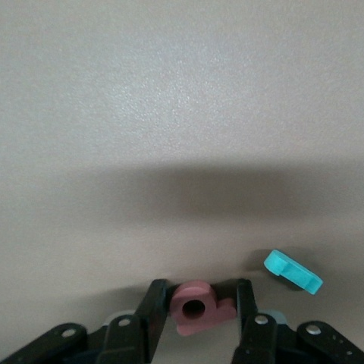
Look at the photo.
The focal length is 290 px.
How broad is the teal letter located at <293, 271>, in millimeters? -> It measures about 10 mm.
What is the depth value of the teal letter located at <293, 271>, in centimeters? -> Roughly 14.8 cm.
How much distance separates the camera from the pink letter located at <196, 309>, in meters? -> About 0.156 m from the camera.
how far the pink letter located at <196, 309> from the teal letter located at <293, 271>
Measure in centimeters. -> Approximately 5.5 cm.
